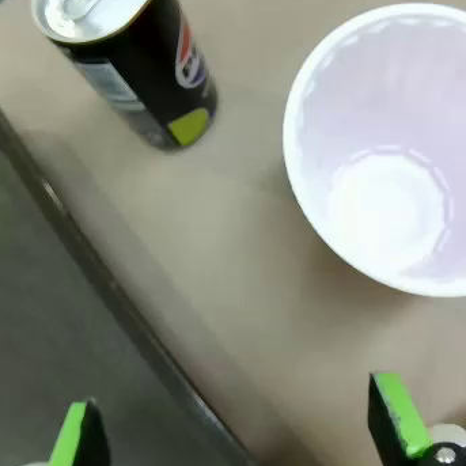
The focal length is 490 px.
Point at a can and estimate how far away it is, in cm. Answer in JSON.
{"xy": [128, 37], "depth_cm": 16.2}
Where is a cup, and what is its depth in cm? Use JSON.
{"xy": [429, 152], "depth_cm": 23.1}
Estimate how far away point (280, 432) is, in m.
0.22
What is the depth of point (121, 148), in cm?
26.8
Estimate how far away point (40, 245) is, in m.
0.26
